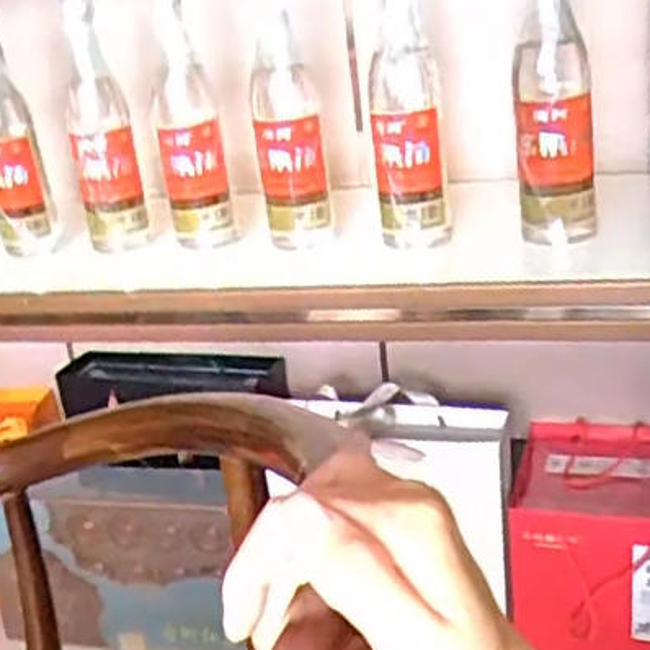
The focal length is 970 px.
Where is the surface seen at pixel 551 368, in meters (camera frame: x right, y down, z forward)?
(0.274, 0.053, 1.174)

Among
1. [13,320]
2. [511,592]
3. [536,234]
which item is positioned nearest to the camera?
[536,234]

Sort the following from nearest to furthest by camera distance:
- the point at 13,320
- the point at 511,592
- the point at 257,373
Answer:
the point at 13,320 → the point at 511,592 → the point at 257,373

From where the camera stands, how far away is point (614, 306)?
0.80 m

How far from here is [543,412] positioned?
125.4 cm

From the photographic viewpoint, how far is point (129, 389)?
51.74 inches

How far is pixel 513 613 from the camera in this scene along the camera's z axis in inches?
43.83

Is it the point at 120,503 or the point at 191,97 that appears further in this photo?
the point at 120,503

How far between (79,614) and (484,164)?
79.8 centimetres

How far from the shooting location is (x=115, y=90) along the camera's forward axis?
0.99m

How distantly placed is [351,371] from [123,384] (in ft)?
1.04

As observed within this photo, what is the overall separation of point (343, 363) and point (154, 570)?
13.98 inches

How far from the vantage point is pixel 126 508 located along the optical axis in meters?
1.16

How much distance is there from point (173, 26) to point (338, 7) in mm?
271

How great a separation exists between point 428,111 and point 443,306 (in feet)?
0.58

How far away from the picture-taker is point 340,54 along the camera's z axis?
119.1 cm

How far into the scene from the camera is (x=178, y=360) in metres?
1.31

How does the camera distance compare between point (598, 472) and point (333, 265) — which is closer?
point (333, 265)

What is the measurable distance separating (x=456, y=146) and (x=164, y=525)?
649mm

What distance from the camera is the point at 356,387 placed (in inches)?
50.72

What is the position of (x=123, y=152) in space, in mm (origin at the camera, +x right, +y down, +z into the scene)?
(-208, -177, 1000)

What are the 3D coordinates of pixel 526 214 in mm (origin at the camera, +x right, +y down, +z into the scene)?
(187, -102, 903)
